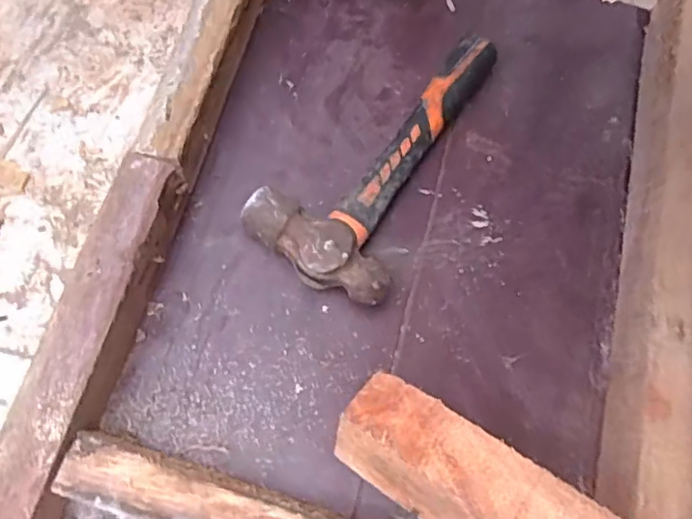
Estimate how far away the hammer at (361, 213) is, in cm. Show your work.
Opposite edges: (478, 36), (354, 303)
Real size across the line of sight ≈ 23.3 cm
Apparent size = √((478 − 354)² + (303 − 36)²) = 294 px
Focal length ≈ 580 px
Distance from the camera = focal length × real size / apparent size = 580 × 23.3 / 294 = 46.0 cm
